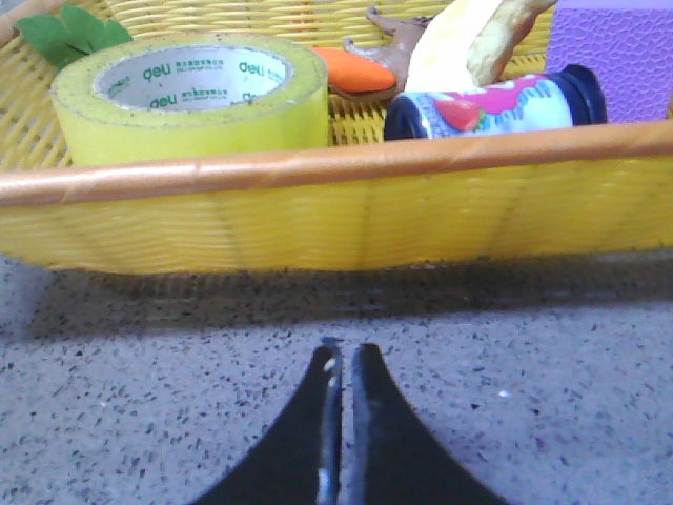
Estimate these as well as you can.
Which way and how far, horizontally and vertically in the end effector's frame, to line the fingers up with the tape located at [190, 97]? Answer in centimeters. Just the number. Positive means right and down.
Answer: -7.4, -4.7
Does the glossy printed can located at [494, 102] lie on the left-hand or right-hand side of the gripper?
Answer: right
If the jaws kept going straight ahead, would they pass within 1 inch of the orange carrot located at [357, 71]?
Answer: No.
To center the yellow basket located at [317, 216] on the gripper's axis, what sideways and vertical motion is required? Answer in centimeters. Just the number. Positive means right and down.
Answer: -0.7, -2.5
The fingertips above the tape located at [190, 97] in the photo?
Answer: No.
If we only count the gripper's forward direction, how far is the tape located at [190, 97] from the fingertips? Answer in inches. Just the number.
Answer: 6.8
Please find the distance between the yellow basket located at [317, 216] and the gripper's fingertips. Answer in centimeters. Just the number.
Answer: 5.1
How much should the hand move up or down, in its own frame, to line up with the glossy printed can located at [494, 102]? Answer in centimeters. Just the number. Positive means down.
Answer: -5.1
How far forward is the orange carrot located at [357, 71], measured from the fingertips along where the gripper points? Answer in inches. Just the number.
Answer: 8.5
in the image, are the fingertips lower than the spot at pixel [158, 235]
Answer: Yes.
